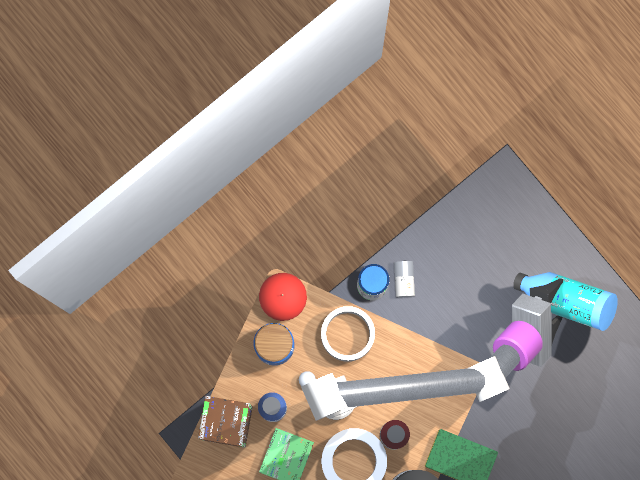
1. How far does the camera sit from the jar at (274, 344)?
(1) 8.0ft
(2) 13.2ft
2
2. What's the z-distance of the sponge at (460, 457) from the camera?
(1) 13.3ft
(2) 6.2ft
1
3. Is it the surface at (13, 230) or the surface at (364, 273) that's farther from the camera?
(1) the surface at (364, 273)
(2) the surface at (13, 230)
2
